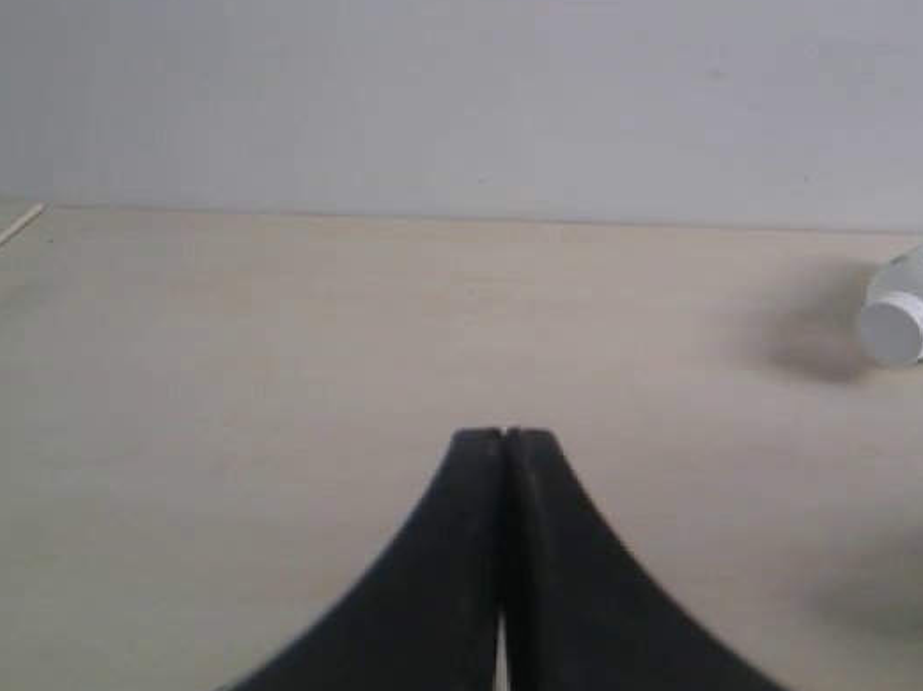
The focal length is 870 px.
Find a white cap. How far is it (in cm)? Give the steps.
Position in the image: (899, 330)
Edges: (880, 298), (917, 361)
Size in the image = √((917 − 880)² + (361 − 298)²) = 73 px
Actual size ≈ 4.0 cm
Distance from the camera = focal length × actual size ÷ size in the image = 870 × 4.0 ÷ 73 = 47.7 cm
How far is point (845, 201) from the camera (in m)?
0.693
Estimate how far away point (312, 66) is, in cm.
65.0
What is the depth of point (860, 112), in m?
0.657
